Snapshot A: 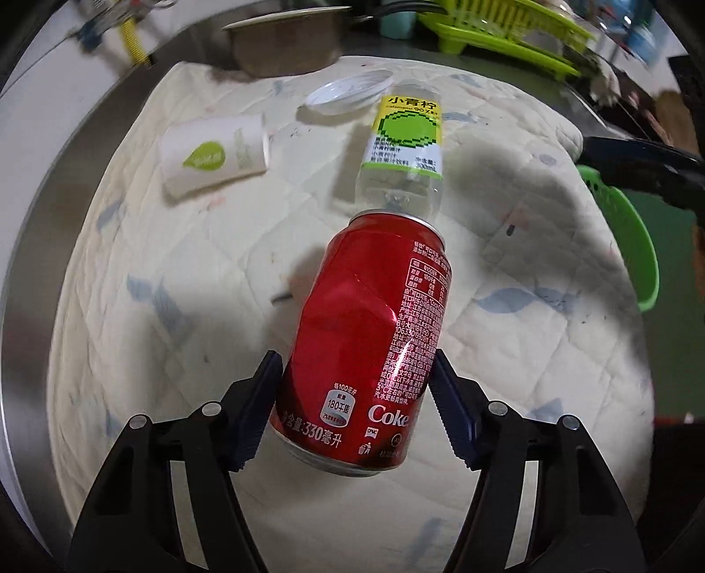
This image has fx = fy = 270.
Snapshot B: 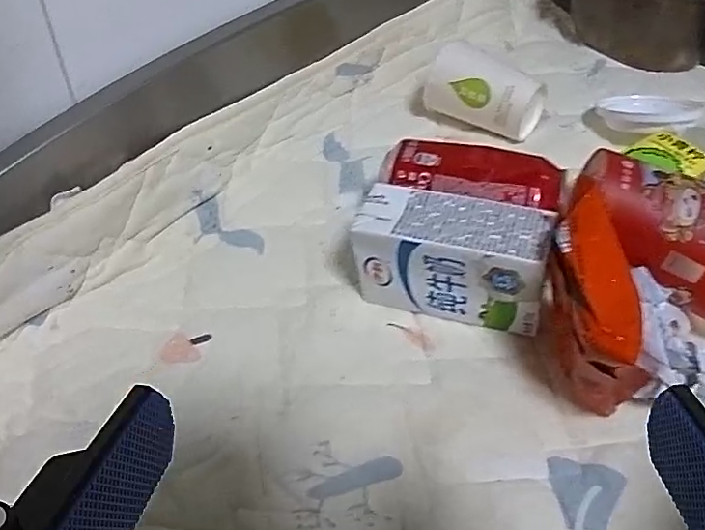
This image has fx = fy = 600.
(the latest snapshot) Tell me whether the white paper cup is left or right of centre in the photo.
right
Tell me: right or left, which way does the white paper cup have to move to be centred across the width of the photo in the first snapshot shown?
right
